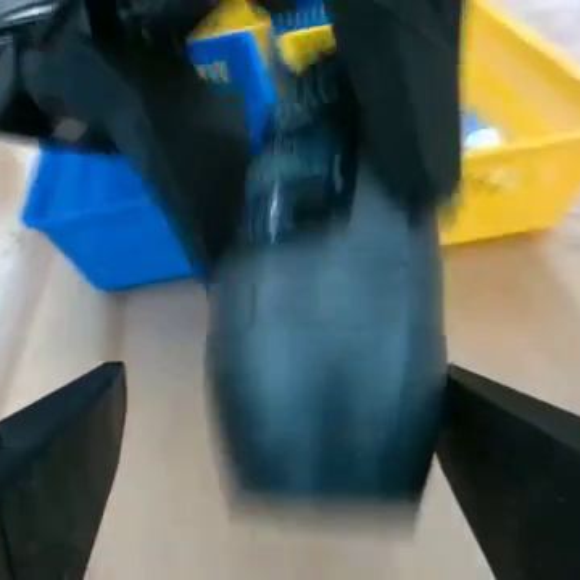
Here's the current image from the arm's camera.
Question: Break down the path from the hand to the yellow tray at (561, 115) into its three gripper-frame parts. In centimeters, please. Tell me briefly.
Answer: That's 13.2 cm right, 4.9 cm up and 13.4 cm forward.

